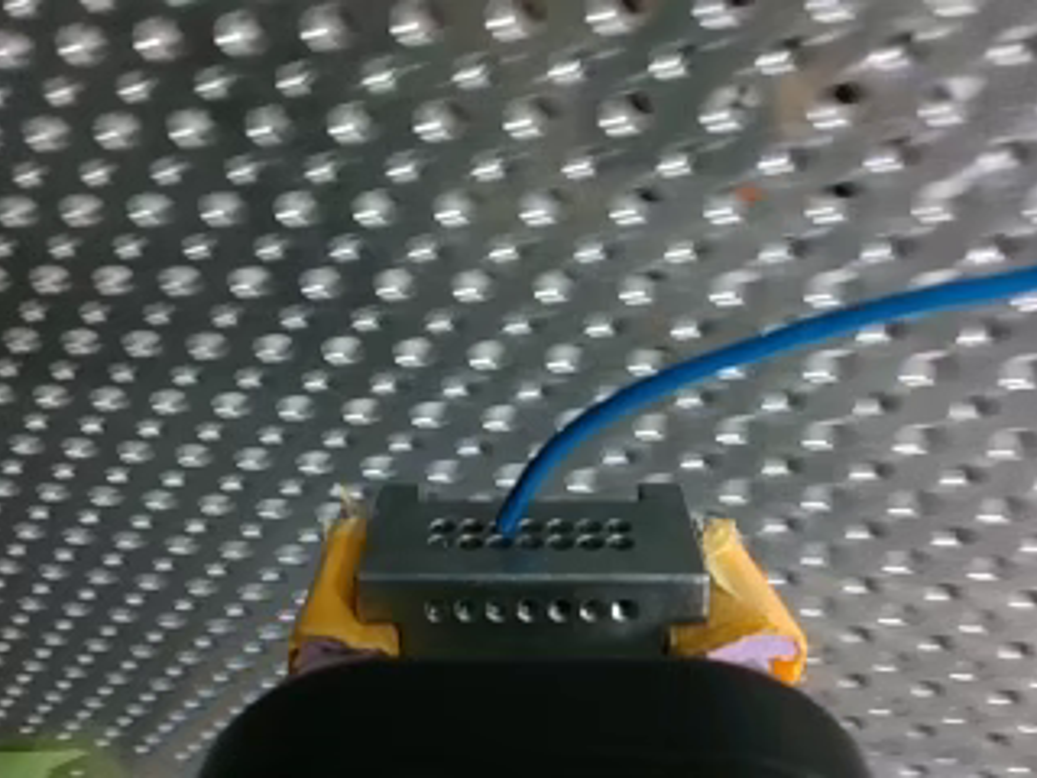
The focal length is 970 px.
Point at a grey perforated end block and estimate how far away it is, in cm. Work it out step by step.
Pixel: (578, 588)
Endpoints: (361, 572), (704, 572)
Span in pixels = 704 - 361 = 343 px
True span ≈ 4.0 cm
Depth = focal length * true span / span in pixels = 970 * 4.0 / 343 = 11.3 cm
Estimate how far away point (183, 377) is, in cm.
27.4
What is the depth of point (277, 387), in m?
0.27
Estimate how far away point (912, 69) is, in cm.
17.8
